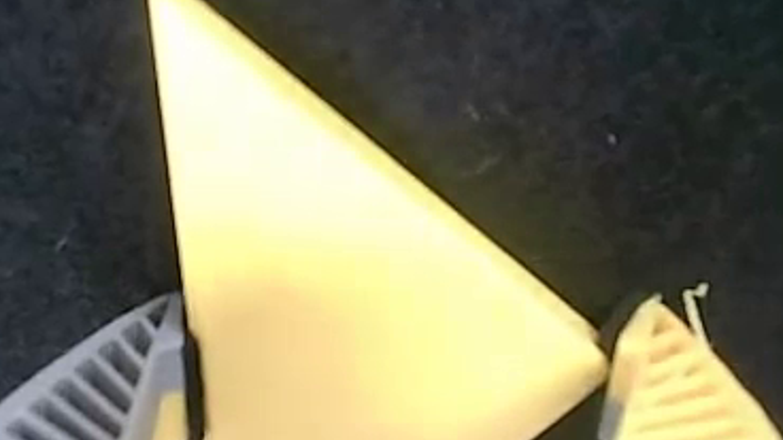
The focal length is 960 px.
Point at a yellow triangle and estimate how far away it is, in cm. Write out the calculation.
Position in the image: (384, 356)
Opposite edges: (190, 318), (533, 276)
Span in the image = √((533 − 190)² + (318 − 276)²) = 346 px
Physical span ≈ 4.1 cm
Distance from the camera = focal length × physical span ÷ span in the image = 960 × 4.1 ÷ 346 = 11.4 cm
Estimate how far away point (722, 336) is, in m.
0.122
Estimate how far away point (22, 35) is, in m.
0.104
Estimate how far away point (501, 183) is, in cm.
11.2
